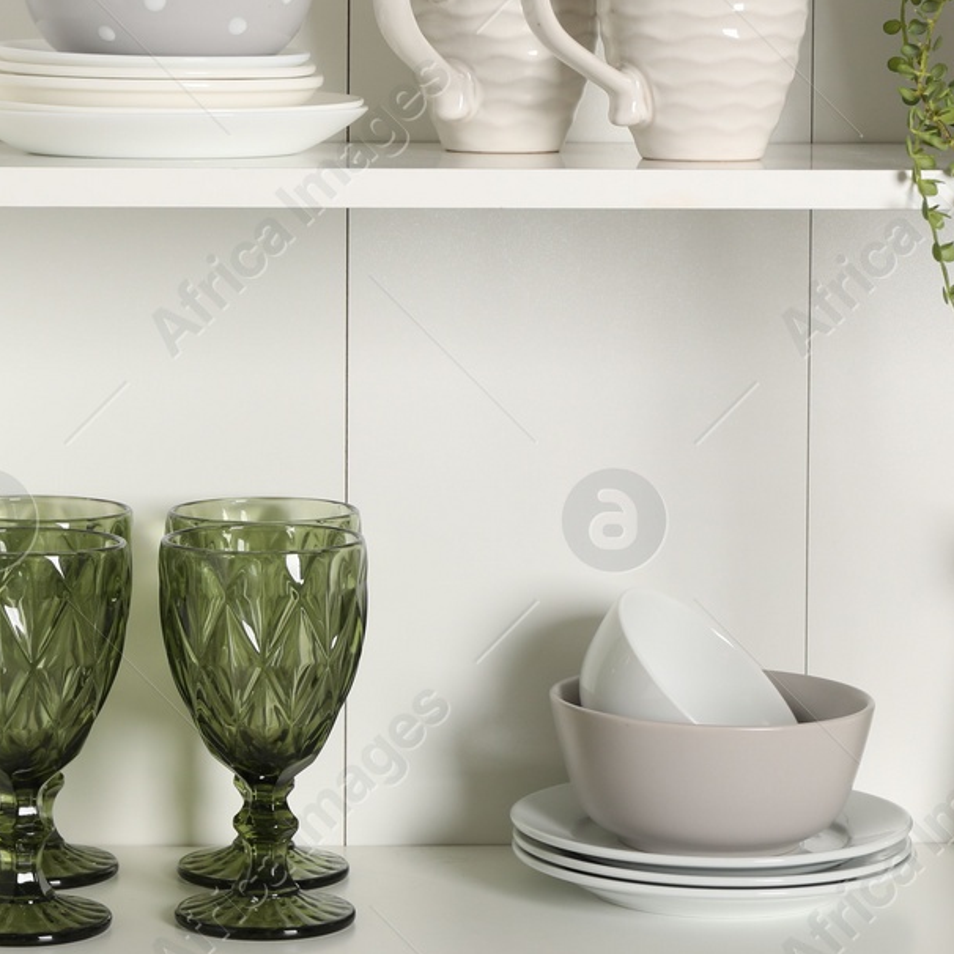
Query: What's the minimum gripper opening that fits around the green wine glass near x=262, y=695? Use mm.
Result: Around 69 millimeters across.
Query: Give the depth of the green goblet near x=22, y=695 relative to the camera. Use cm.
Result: 118.6 centimeters or so.
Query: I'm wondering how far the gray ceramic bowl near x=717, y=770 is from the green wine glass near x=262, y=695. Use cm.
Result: Estimated: 18.6 centimeters.
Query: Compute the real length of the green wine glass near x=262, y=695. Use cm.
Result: Around 16.6 centimeters, longest side.
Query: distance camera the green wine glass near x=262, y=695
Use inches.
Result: 46.8 inches from the camera.
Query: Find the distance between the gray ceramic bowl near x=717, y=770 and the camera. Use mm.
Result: About 1189 millimeters from the camera.
